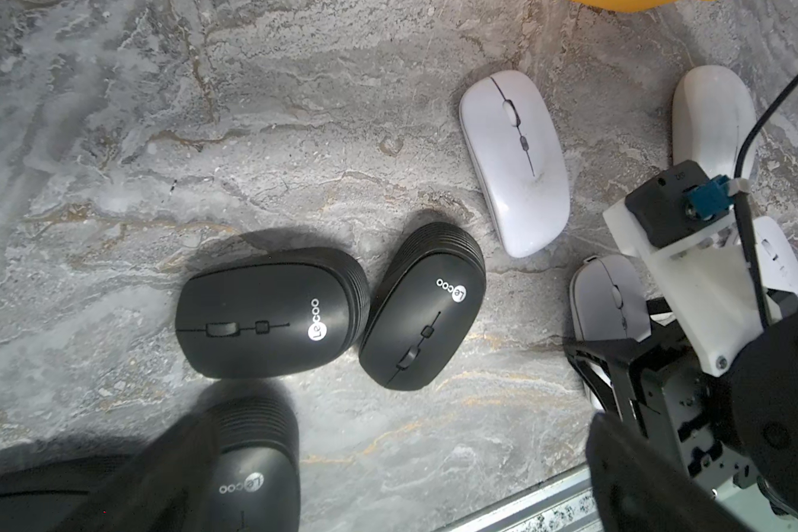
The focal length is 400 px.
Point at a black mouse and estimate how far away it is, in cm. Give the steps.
Position in the image: (431, 289)
Edges: (383, 385), (464, 231)
Span in the image = √((464 − 383)² + (385 − 231)²) = 174 px
Actual span ≈ 9.7 cm
Depth = focal length × actual span ÷ span in the image = 400 × 9.7 ÷ 174 = 22.3 cm
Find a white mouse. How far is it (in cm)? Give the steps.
Position in the image: (506, 121)
Edges: (490, 76), (546, 244)
Span in the image = √((546 − 490)² + (244 − 76)²) = 177 px
Actual span ≈ 10.5 cm
Depth = focal length × actual span ÷ span in the image = 400 × 10.5 ÷ 177 = 23.7 cm
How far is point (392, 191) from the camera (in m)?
0.240
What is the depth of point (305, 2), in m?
0.213
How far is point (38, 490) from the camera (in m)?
0.176
